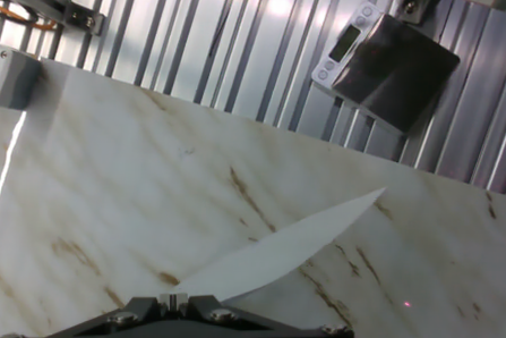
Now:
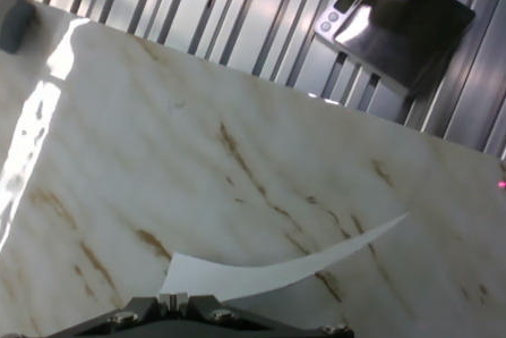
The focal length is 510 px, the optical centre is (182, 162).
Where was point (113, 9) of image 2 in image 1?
[119, 61]
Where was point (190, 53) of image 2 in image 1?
[196, 103]
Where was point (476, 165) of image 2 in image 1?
[465, 196]
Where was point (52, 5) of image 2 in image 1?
[58, 60]
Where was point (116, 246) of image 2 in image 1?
[139, 288]
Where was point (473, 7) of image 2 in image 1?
[456, 51]
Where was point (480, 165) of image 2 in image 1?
[469, 196]
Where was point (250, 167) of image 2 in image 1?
[261, 207]
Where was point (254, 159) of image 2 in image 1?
[263, 200]
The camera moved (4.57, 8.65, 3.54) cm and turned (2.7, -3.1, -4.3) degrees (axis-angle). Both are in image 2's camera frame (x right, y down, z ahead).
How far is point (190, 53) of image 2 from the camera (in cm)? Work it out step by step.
Same point in image 1: (196, 103)
Lens distortion: small
With the camera's turn undone = (196, 103) rotated by (-2.7, 3.1, 4.3) degrees = (227, 129)
Disparity in y = 129 − 53 = 76 px
Pixels from centre = 129 − 162 = -33 px
Depth = (focal length × move down − pixels from centre × move ahead) / disparity = (510 × 8.65 − (-33) × 3.54) / 76 = (4411.5 − (-116.82)) / 76 = 4528.32 / 76 = 59.6 cm
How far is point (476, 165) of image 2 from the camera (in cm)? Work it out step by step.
Same point in image 1: (465, 196)
Lens distortion: small
With the camera's turn undone = (465, 196) rotated by (-2.7, 3.1, 4.3) degrees = (499, 245)
Disparity in y = 245 − 165 = 80 px
Pixels from centre = 245 − 162 = 83 px
Depth = (focal length × move down − pixels from centre × move ahead) / disparity = (510 × 8.65 − 83 × 3.54) / 80 = (4411.5 − 293.82) / 80 = 4117.68 / 80 = 51.5 cm
